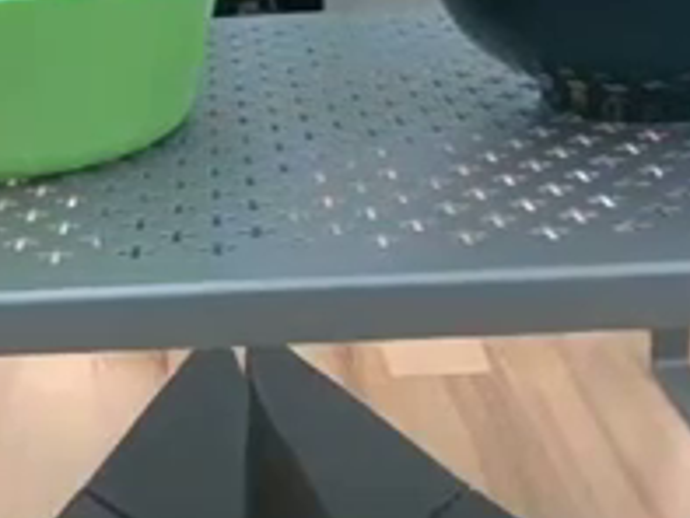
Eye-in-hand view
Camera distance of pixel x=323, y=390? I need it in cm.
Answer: 9.5
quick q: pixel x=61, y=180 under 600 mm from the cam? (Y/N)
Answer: Y.
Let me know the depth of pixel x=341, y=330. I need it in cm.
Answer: 21.0
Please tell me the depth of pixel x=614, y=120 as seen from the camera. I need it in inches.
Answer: 11.3
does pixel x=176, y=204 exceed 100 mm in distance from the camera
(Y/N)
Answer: Y.
